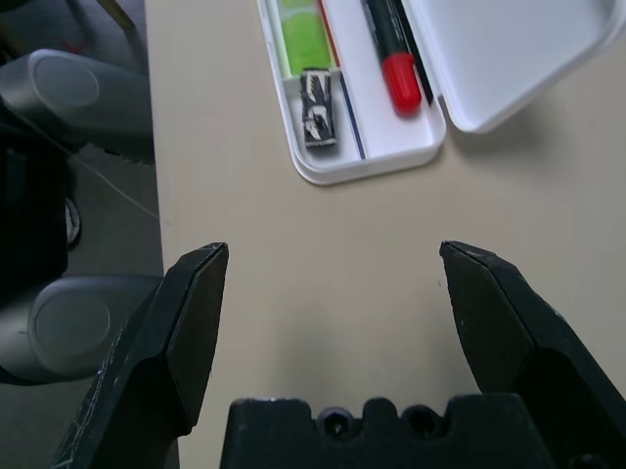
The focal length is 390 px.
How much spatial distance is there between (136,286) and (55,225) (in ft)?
0.325

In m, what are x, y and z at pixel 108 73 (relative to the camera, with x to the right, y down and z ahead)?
(-0.219, -0.177, 0.420)

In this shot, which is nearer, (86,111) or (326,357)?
(326,357)

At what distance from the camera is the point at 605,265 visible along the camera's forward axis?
20.4 centimetres

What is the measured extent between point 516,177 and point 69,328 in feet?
1.175

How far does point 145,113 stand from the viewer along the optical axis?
17.61 inches

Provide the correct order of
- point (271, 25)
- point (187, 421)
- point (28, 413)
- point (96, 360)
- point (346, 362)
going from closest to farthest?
point (187, 421) → point (346, 362) → point (271, 25) → point (96, 360) → point (28, 413)

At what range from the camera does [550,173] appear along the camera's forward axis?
8.59 inches

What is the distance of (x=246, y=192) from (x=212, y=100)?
6.6 centimetres

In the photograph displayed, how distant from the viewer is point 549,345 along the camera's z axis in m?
0.075

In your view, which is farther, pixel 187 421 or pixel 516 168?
pixel 516 168

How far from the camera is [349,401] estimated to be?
0.187m

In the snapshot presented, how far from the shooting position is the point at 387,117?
0.228 m

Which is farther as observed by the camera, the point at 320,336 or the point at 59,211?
the point at 59,211

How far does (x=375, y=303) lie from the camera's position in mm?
200

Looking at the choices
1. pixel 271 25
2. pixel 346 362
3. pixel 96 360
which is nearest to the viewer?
pixel 346 362

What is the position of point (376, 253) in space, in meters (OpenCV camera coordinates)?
(0.038, 0.011, 0.207)

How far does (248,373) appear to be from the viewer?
7.51 inches

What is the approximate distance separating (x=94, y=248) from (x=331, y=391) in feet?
3.303

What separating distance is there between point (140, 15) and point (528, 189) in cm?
133.8

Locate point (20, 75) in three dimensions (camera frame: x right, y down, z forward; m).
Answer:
(-0.271, -0.150, 0.359)

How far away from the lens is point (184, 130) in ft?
0.750

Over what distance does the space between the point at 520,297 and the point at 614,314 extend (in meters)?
0.158
